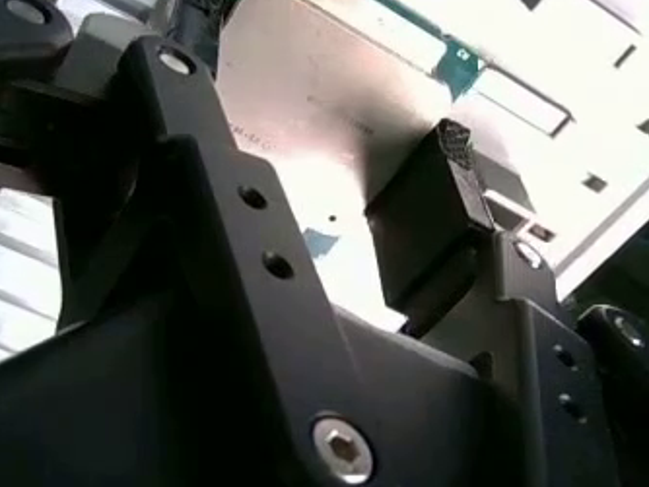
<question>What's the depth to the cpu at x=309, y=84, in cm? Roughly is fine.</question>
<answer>Close to 15 centimeters.</answer>
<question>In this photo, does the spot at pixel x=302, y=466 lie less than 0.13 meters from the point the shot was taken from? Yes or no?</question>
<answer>yes</answer>
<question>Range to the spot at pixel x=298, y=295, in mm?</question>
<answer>The depth is 81 millimeters.</answer>
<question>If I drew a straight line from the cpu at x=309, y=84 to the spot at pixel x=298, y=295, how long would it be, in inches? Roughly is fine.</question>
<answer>3 inches</answer>
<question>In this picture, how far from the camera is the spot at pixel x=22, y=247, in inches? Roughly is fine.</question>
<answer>17 inches from the camera.</answer>
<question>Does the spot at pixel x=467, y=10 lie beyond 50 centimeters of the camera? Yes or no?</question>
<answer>no</answer>
